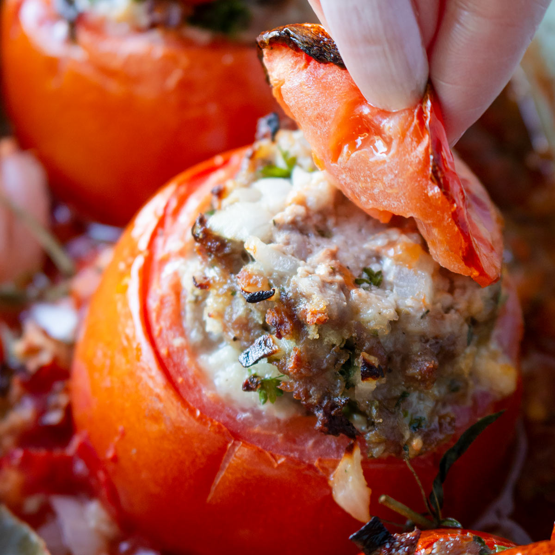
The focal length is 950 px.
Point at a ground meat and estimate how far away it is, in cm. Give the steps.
Pixel: (336, 308)
Endpoints: (206, 213), (469, 402)
Apparent size = sqrt((469 - 206)^2 + (402 - 213)^2) = 324 px
True size: about 5.0 cm
Distance from the camera = focal length * true size / apparent size = 950 * 5.0 / 324 = 14.7 cm
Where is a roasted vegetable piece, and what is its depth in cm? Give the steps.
Pixel: (385, 152)
Endpoints: (264, 33), (500, 268)
Apparent size = sqrt((500 - 264)^2 + (268 - 33)^2) = 333 px
True size: about 4.8 cm
Distance from the camera = focal length * true size / apparent size = 950 * 4.8 / 333 = 13.7 cm
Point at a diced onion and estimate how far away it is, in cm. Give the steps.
Pixel: (351, 485)
Endpoints: (346, 450), (357, 519)
Apparent size = sqrt((357 - 346)^2 + (519 - 450)^2) = 70 px
True size: about 1.0 cm
Distance from the camera = focal length * true size / apparent size = 950 * 1.0 / 70 = 13.6 cm
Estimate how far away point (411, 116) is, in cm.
12.8
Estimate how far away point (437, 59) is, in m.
0.124
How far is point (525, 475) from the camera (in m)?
0.177
